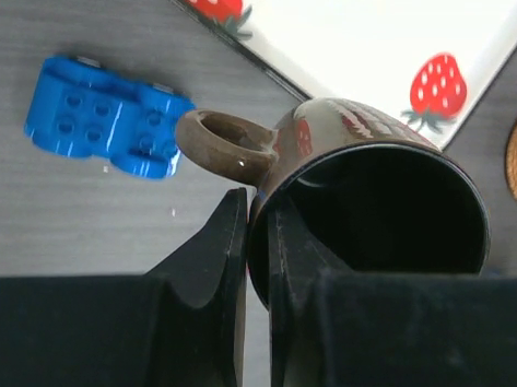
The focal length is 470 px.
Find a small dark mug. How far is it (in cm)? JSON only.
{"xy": [379, 213], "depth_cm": 17.6}
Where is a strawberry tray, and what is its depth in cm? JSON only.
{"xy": [368, 18], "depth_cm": 34.1}
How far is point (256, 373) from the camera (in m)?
0.38
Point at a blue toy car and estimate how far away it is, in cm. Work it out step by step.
Pixel: (107, 116)
Opposite edges: (97, 156), (121, 77)
Span in pixels = √((121 - 97)² + (156 - 77)²) = 83 px
True span ≈ 5.0 cm
Depth = focal length × true span / span in pixels = 470 × 5.0 / 83 = 28.3 cm
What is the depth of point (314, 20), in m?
0.33
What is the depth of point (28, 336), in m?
0.03
